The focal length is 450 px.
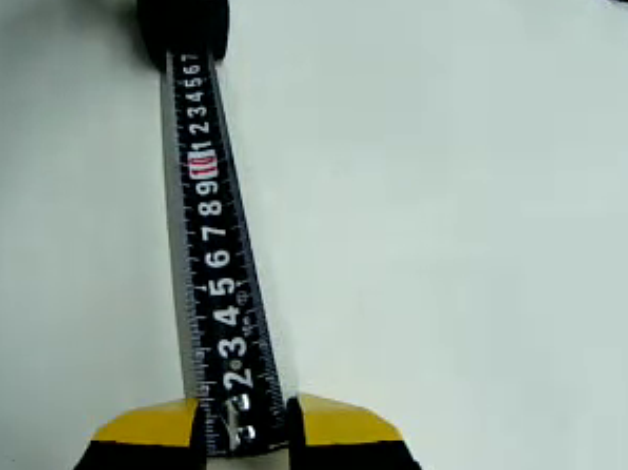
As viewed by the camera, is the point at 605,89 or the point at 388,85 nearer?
the point at 388,85

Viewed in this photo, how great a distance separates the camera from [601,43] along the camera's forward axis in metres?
0.286

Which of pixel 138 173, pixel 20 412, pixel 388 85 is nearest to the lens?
pixel 20 412

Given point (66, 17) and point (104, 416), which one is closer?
point (104, 416)

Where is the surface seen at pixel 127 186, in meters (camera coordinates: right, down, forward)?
(-0.074, -0.019, 0.167)

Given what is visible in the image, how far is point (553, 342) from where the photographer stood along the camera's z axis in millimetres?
153

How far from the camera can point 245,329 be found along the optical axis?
0.128 m

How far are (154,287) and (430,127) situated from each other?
142 mm

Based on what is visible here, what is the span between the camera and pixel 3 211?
0.502 feet

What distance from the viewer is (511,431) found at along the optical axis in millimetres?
134

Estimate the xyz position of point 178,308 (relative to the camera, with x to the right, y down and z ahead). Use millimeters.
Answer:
(-45, 25, 144)

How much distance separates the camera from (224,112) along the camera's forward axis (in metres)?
0.180

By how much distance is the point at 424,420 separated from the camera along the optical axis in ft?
0.441

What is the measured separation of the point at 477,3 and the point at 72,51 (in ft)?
0.912

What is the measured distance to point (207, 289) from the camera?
0.134m

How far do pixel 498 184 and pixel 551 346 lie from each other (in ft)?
0.248

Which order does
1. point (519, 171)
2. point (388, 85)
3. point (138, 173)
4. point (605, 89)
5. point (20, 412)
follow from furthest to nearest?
point (605, 89) > point (388, 85) > point (519, 171) > point (138, 173) > point (20, 412)

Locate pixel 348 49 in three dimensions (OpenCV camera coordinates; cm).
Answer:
(2.2, -10.0, 22.9)

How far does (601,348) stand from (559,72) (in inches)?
7.16

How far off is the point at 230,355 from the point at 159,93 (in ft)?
0.447

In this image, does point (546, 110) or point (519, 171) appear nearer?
point (519, 171)

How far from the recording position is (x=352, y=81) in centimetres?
21.5

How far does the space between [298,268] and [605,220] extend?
6.09 inches
